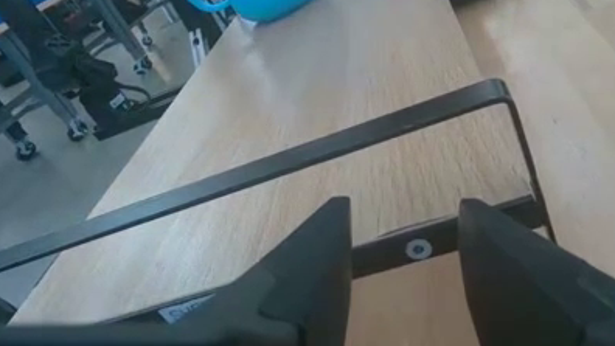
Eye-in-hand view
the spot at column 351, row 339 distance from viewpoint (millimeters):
316
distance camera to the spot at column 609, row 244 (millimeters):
276
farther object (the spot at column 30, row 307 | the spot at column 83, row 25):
spot at column 83, row 25
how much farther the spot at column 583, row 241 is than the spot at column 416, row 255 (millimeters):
139
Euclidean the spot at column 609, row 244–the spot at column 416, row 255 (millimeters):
192
